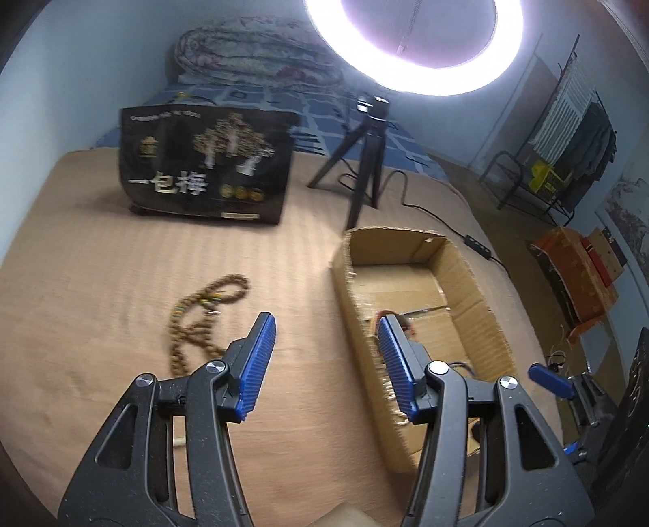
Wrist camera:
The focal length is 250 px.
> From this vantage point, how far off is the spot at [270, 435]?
17.4 cm.
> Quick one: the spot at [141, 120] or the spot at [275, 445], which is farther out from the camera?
The spot at [141, 120].
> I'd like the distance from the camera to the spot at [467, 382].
6.9 cm.
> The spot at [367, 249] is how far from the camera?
30.5 cm.
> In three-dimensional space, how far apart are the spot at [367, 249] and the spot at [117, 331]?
30.5 cm.
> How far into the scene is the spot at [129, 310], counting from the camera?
20.1 cm.
